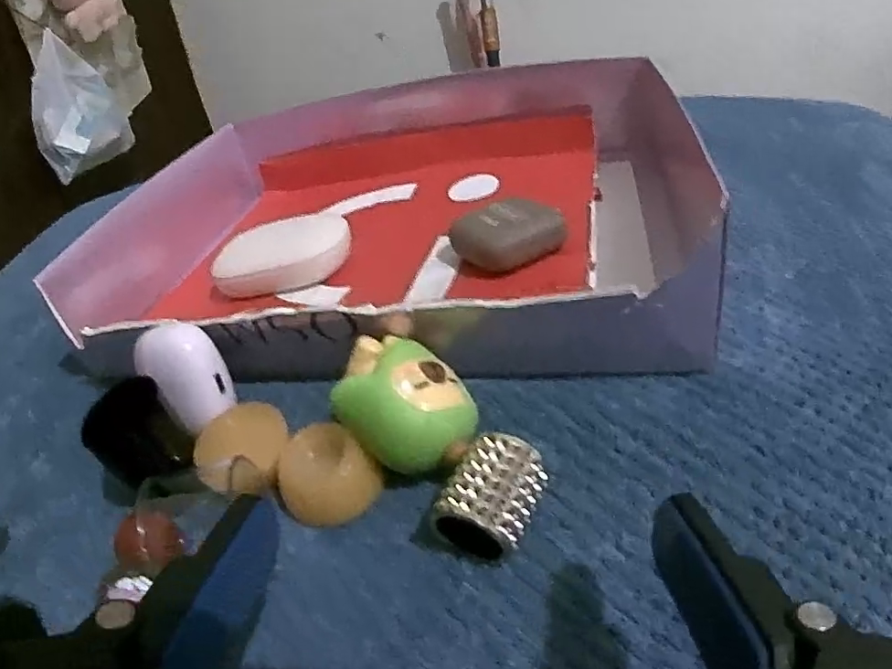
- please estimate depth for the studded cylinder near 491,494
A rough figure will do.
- approx. 0.15 metres
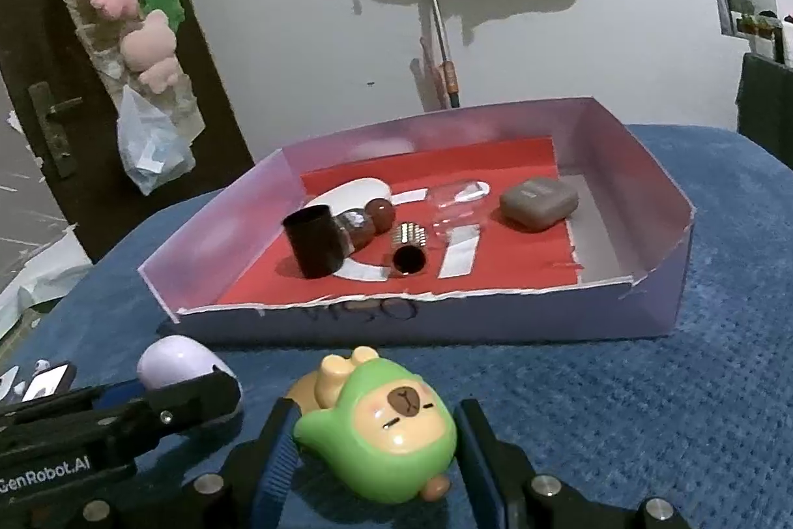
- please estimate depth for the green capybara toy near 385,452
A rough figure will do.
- approx. 0.10 metres
